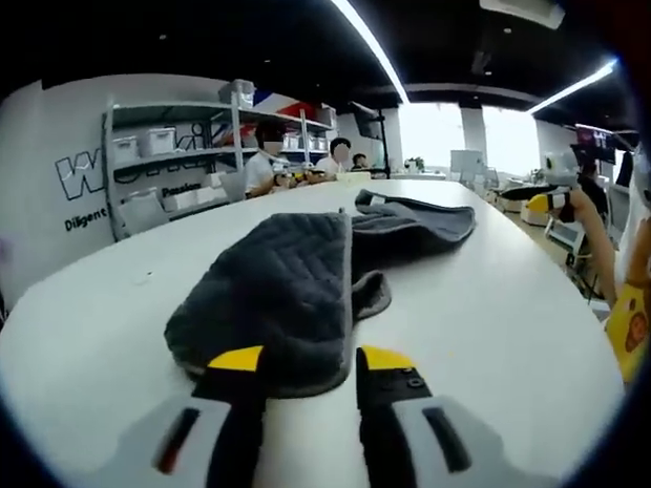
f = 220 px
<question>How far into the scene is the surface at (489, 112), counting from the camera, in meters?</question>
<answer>about 4.44 m</answer>
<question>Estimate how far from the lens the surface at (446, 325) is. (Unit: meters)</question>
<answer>about 0.17 m</answer>
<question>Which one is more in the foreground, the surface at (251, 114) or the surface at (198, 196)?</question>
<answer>the surface at (198, 196)</answer>
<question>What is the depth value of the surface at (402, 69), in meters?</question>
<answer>about 3.70 m</answer>
